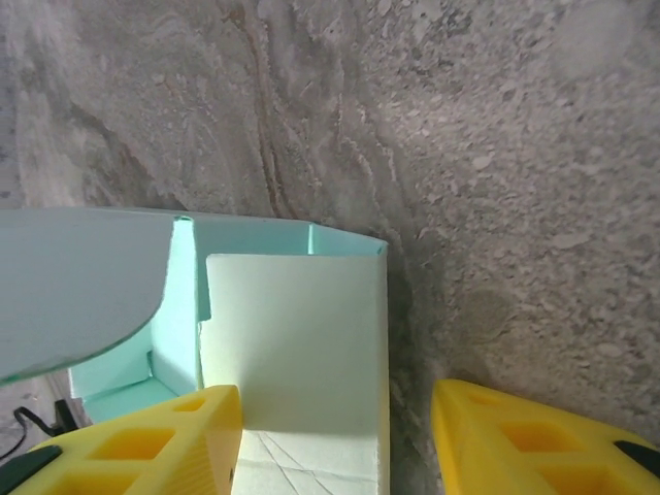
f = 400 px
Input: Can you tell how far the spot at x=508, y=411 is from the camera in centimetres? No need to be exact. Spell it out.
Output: seven centimetres
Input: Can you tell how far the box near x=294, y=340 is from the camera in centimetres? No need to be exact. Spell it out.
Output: nine centimetres
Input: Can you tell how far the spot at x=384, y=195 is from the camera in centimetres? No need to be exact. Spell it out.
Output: ten centimetres
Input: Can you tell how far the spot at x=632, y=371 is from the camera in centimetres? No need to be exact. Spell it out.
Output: seven centimetres
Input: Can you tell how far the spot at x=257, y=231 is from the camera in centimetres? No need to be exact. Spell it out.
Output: eleven centimetres
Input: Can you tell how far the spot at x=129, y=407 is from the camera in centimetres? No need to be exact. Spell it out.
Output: twenty centimetres
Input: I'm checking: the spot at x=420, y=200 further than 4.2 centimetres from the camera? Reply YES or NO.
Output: YES
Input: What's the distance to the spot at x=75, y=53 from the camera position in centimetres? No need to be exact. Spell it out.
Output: twenty-eight centimetres
